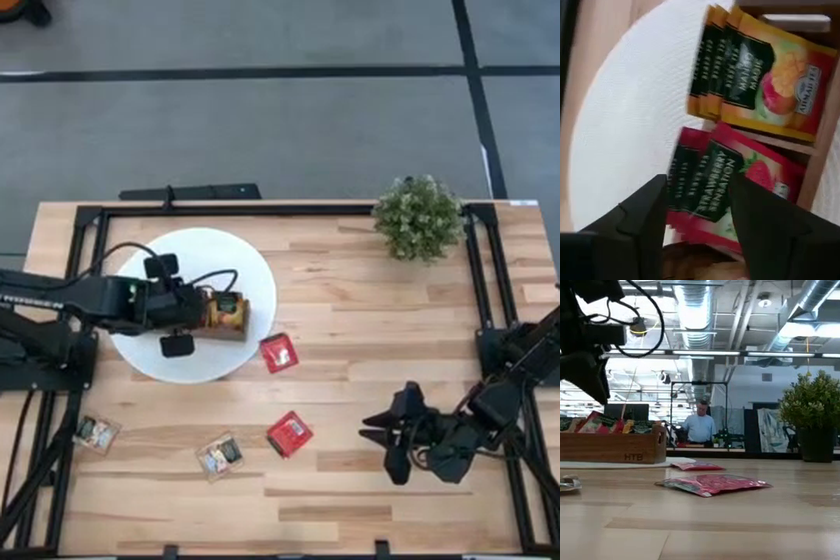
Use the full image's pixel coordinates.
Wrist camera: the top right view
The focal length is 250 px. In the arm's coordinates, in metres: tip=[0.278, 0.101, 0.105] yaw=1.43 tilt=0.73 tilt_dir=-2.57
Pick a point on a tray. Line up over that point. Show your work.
Tray: pixel (834, 92)
Spot straight below the gripper: (758, 186)
Offset right in the image ≈ 0.057 m
Offset up in the image ≈ 0.049 m
Image right, in the arm's axes = (cos(yaw), sin(yaw)) = (cos(1.43), sin(1.43)) = (0.140, 0.990)
Image up, in the arm's axes = (-sin(yaw), cos(yaw)) = (-0.990, 0.140)
Move = offset right × image right + offset up × image up = 0.057 × (0.140, 0.990) + 0.049 × (-0.990, 0.140) = (-0.041, 0.063) m
Goal = tip + move = (0.278, 0.101) + (-0.041, 0.063) = (0.237, 0.164) m
Distance to move = √((-0.041)² + 0.063²) = 0.075 m
Lined up to begin with (within 0.02 m)? 0.075 ≥ 0.02, so no
